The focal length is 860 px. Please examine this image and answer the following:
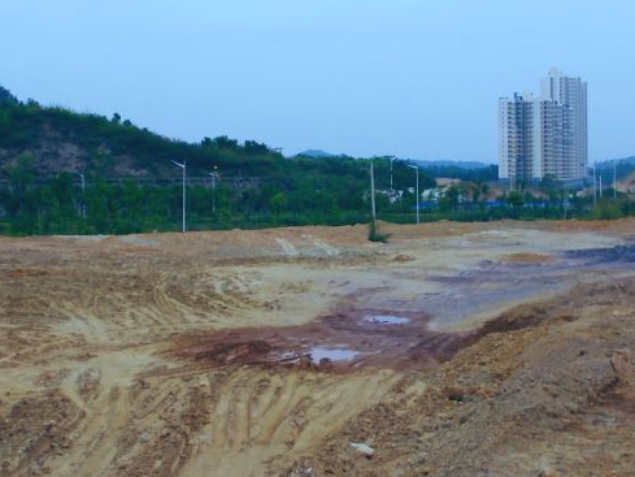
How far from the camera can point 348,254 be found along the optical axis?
31.0 meters

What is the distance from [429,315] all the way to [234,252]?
13.8m

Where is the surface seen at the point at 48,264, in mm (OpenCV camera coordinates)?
(-8202, 794, 25870)

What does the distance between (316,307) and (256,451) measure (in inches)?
415

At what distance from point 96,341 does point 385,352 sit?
16.7ft

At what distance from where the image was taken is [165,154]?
70.5 metres

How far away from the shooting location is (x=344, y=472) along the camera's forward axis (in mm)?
8018

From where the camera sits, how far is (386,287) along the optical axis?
22533mm

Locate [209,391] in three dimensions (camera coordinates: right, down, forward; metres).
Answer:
(-1.45, 2.05, 11.53)

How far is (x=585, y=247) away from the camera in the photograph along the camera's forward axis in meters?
33.1

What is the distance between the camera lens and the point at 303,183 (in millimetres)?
63135

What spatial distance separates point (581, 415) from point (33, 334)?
10260 millimetres

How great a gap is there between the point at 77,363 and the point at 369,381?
181 inches

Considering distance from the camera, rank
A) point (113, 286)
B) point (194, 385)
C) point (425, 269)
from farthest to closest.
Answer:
point (425, 269) > point (113, 286) > point (194, 385)

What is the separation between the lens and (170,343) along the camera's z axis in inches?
593

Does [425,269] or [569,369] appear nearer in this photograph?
[569,369]

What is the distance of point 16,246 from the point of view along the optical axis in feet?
103

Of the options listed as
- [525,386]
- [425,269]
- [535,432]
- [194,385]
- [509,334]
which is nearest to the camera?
[535,432]

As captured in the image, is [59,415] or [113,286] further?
[113,286]

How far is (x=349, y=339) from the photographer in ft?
51.3

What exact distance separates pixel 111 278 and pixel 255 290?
398 centimetres

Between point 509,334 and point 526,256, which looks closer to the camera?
point 509,334

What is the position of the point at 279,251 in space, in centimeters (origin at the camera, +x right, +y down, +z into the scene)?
(-141, 47, 3176)
